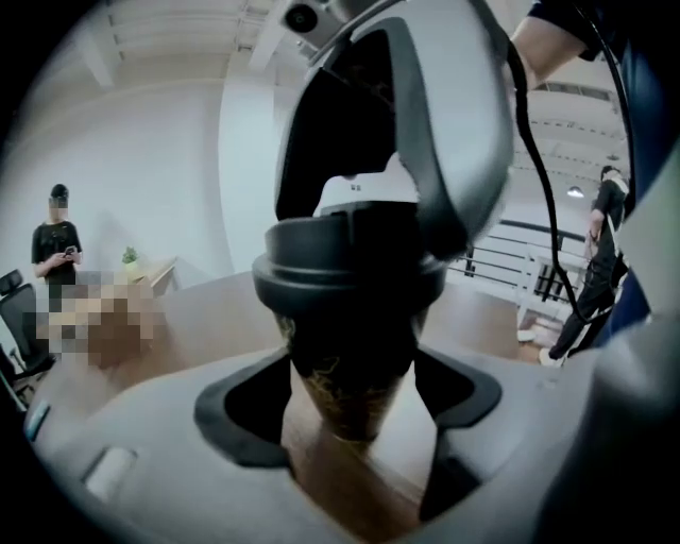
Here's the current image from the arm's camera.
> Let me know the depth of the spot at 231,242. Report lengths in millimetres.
approx. 1299 millimetres
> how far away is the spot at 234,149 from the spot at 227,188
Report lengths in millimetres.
approx. 374 millimetres
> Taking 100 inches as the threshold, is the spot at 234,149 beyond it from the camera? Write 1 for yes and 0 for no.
0
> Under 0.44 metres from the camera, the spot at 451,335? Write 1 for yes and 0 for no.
1
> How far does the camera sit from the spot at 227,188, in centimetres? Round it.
approx. 115 centimetres
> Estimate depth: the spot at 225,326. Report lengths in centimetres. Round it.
approx. 28 centimetres
